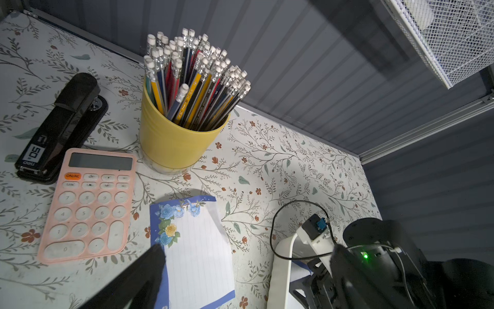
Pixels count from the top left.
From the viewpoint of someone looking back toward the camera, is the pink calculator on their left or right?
right
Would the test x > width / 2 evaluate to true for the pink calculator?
no
